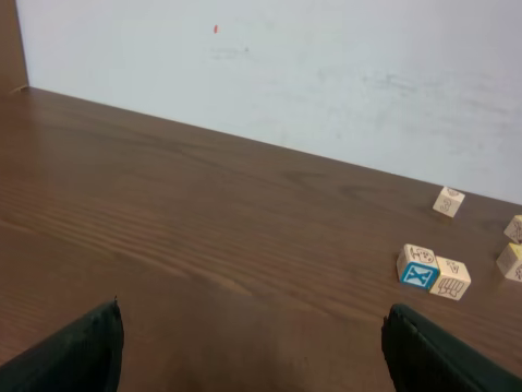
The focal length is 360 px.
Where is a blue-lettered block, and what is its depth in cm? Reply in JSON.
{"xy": [417, 266], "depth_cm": 35.6}
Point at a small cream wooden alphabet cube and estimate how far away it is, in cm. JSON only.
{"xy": [521, 264], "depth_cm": 39.6}
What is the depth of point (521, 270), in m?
0.40
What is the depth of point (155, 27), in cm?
57.4
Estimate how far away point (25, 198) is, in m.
0.39
